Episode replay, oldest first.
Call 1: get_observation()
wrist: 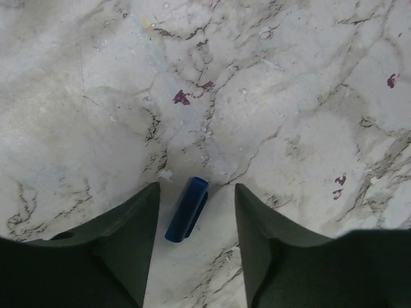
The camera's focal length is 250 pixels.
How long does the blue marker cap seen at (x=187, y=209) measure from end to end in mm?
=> about 43 mm
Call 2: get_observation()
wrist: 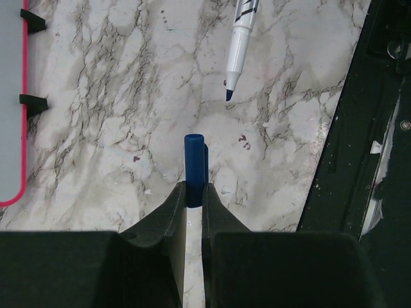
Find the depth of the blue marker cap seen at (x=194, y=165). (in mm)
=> about 137 mm
